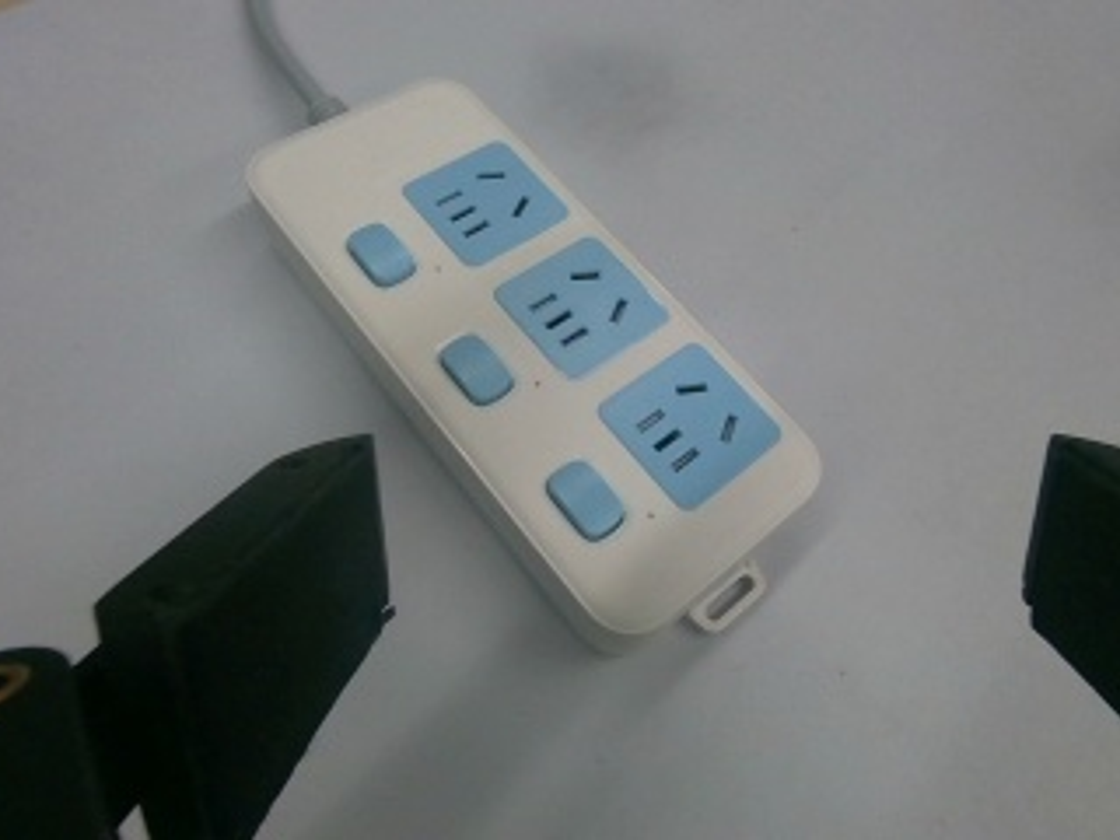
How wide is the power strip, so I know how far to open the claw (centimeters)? about 7.2 centimeters
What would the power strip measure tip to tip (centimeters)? about 17.6 centimeters
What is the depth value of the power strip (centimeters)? about 18.2 centimeters
